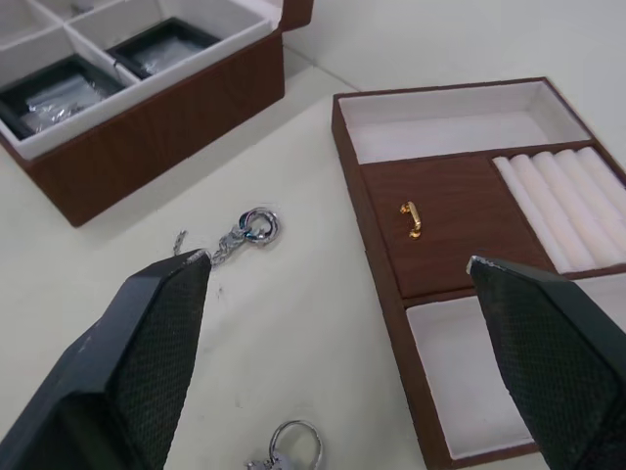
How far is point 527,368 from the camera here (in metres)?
0.077

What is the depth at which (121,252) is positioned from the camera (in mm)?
211

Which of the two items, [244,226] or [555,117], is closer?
[244,226]

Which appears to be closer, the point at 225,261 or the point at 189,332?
the point at 189,332

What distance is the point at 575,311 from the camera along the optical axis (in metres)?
0.067

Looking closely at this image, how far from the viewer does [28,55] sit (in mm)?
273

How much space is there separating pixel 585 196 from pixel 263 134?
199 mm

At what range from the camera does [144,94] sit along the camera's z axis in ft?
0.665

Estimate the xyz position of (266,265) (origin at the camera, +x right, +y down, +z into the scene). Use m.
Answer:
(-0.024, 0.016, 0.206)

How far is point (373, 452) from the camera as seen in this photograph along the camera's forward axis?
6.21 inches

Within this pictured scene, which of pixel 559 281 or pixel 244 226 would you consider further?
pixel 244 226

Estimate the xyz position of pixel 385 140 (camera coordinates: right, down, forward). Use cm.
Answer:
(5.1, -6.5, 26.0)

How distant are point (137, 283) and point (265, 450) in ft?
0.383

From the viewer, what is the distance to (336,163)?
0.250 metres

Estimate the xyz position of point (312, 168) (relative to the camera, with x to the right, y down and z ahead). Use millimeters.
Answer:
(1, -43, 247)

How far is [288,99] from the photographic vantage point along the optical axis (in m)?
0.287

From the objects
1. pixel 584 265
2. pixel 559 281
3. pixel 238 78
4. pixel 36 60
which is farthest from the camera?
pixel 36 60

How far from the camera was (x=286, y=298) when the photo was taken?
19.6cm

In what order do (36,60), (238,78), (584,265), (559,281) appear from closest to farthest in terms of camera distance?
(559,281) < (584,265) < (238,78) < (36,60)

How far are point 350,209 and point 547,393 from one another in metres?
0.166

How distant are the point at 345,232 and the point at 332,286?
1.39 inches

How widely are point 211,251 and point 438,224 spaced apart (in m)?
0.121

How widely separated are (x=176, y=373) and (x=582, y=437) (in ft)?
0.242
